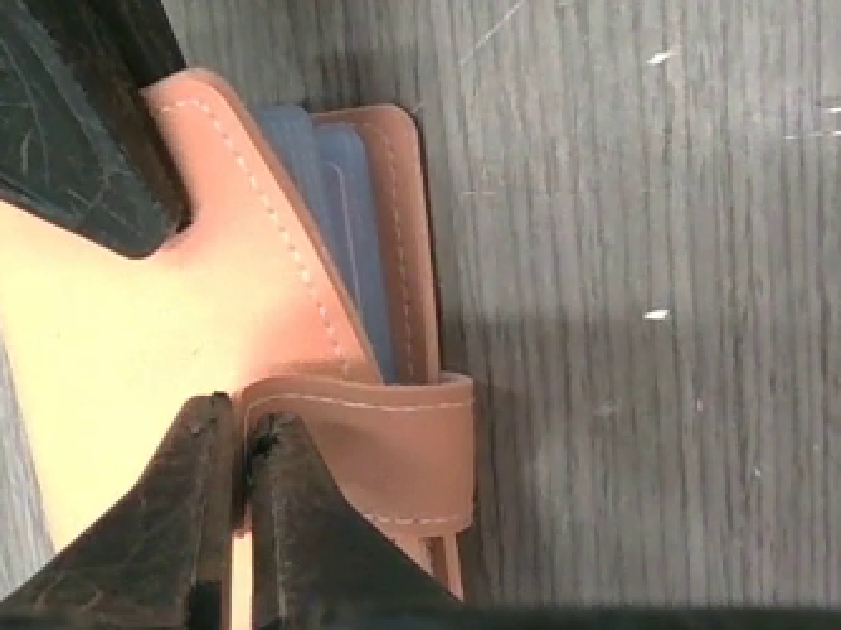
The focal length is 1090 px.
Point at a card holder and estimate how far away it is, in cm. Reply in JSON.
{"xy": [222, 313], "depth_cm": 15.6}
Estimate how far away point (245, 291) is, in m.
0.153
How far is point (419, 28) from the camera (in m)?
0.159
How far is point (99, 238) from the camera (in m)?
0.151
